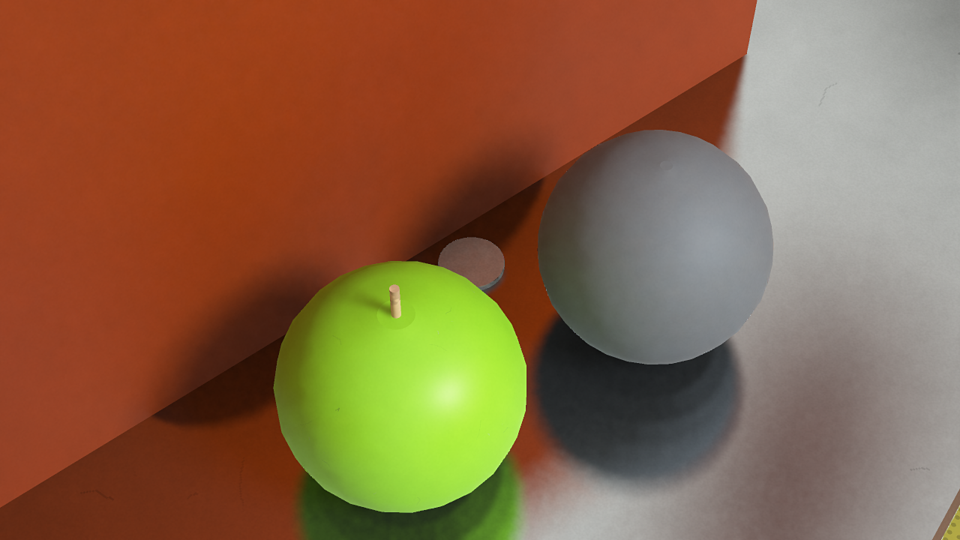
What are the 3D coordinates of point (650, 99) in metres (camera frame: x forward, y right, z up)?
(0.477, 0.058, 0.058)

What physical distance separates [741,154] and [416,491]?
18.5 centimetres

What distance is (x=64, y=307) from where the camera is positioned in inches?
13.79

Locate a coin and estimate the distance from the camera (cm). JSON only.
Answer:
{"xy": [474, 261], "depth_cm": 43.6}

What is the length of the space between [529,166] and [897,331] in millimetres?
126

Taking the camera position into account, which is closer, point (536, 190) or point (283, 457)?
point (283, 457)

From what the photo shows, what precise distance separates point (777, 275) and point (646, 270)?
0.085m

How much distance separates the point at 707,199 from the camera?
0.369 meters

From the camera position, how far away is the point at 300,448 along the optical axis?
0.354 metres

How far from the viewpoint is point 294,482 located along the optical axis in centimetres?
38.7

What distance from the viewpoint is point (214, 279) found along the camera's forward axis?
15.06 inches

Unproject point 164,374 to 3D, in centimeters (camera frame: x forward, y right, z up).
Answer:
(39.4, -8.9, -3.0)

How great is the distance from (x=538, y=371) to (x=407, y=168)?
7.1cm

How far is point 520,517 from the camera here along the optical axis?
1.248ft

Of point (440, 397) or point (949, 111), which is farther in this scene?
point (949, 111)

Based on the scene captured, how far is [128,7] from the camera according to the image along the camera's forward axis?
0.305 meters

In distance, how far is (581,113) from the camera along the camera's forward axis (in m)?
0.454

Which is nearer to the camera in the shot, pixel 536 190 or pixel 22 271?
pixel 22 271
